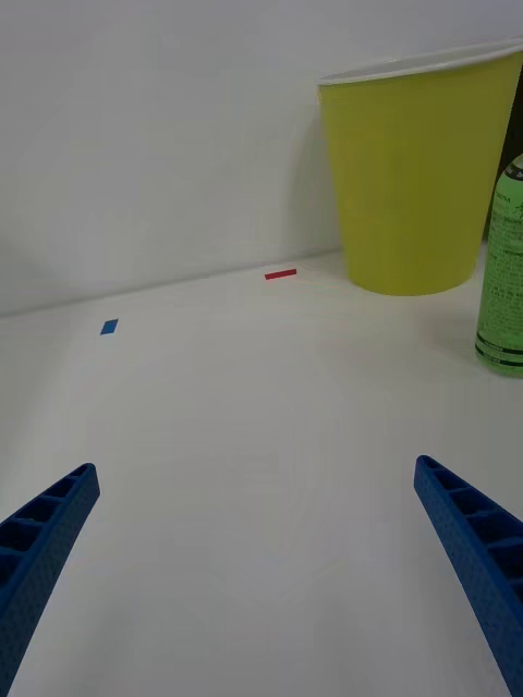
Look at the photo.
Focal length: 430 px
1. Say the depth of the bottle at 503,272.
32.1 cm
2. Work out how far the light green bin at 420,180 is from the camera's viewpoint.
41.7 cm
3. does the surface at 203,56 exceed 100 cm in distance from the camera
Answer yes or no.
no
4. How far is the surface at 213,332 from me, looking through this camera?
50.7 cm
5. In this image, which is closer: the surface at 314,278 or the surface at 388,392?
the surface at 388,392
